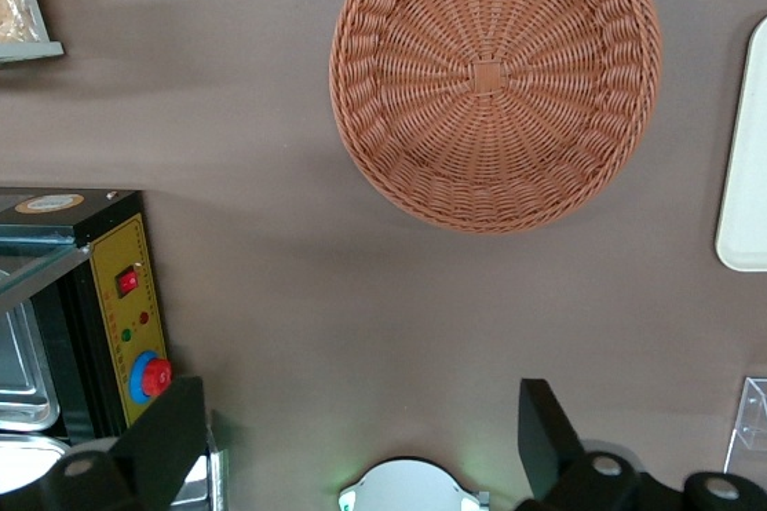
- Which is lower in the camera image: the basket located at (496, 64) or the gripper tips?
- the gripper tips
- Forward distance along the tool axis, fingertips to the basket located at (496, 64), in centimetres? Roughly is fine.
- around 38 centimetres
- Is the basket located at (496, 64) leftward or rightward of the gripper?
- right
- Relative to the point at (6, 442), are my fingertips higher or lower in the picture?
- higher
